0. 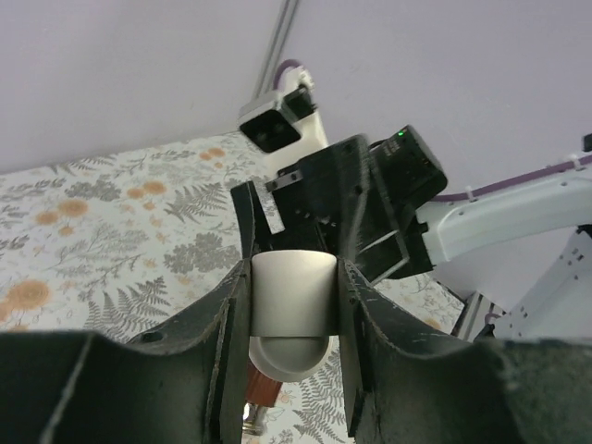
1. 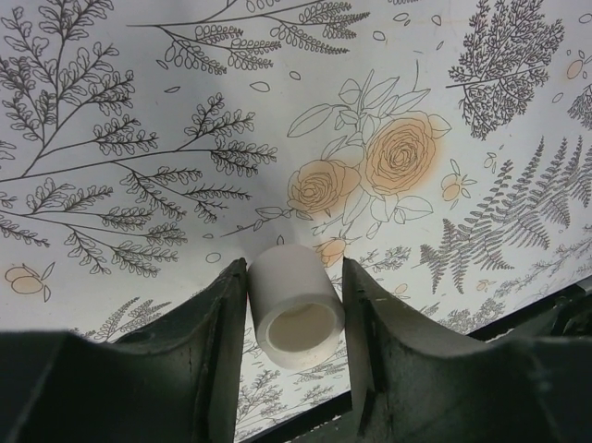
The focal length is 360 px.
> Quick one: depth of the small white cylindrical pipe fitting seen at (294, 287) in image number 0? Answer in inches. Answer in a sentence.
In camera coordinates, the small white cylindrical pipe fitting seen at (294, 287) in image number 0 has a depth of 5.0 inches.
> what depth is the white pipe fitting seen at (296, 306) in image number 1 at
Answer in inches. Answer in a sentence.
The depth of the white pipe fitting seen at (296, 306) in image number 1 is 5.0 inches.
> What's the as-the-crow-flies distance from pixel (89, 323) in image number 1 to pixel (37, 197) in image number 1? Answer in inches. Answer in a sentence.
A straight line from pixel (89, 323) in image number 1 to pixel (37, 197) in image number 1 would be 2.4 inches long.
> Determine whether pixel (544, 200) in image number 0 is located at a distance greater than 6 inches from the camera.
yep
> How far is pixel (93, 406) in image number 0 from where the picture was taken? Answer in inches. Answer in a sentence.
Along the camera's viewing axis, pixel (93, 406) in image number 0 is 1.4 inches out.
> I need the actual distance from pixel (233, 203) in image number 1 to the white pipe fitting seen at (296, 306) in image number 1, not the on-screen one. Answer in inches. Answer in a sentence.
The segment joining pixel (233, 203) in image number 1 and the white pipe fitting seen at (296, 306) in image number 1 has a length of 1.9 inches.
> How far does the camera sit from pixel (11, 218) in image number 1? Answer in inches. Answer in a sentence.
The scene depth at pixel (11, 218) in image number 1 is 4.7 inches.
